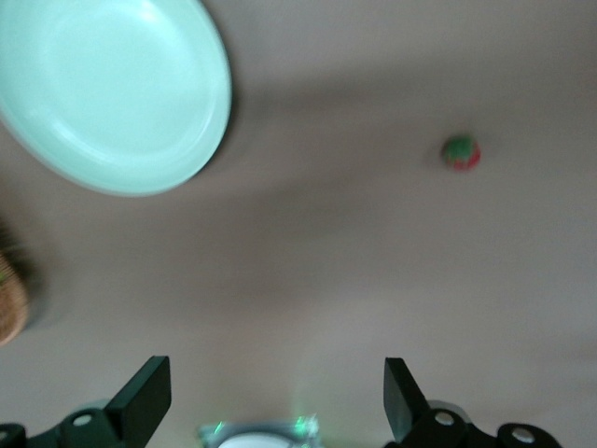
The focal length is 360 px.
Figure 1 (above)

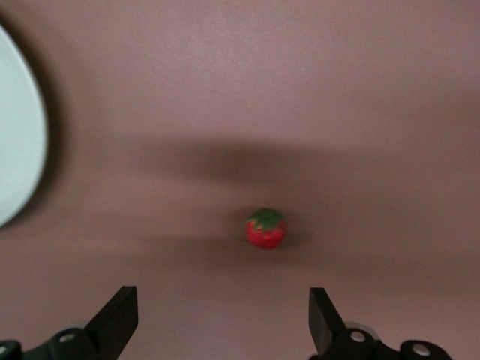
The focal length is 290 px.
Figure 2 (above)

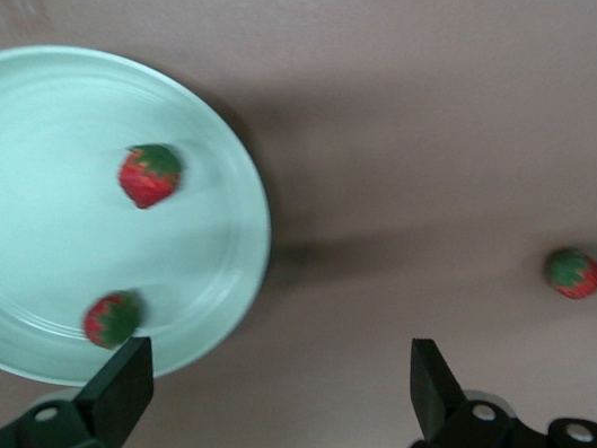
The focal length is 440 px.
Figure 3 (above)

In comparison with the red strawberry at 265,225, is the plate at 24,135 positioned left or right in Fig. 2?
left

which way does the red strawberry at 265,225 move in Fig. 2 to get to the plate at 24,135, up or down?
up

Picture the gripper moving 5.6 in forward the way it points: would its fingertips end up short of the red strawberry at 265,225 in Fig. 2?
nope

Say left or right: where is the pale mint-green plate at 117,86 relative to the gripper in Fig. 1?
left

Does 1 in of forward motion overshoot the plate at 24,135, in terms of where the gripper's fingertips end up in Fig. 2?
nope

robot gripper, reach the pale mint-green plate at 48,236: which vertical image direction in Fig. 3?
up

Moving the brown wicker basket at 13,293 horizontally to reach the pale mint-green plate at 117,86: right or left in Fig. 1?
right

